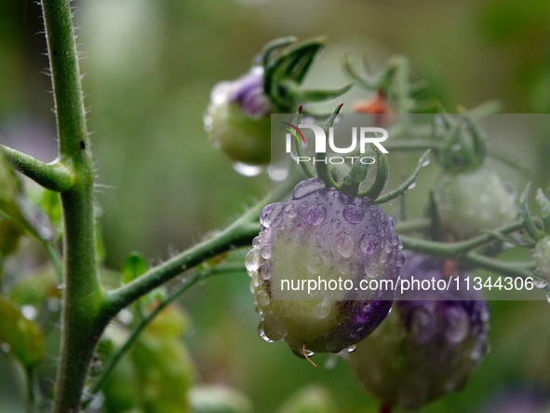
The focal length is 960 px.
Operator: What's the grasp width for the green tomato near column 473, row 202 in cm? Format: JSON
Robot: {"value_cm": 2.1}
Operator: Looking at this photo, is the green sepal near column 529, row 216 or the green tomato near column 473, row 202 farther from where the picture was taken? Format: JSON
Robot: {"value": "green tomato"}
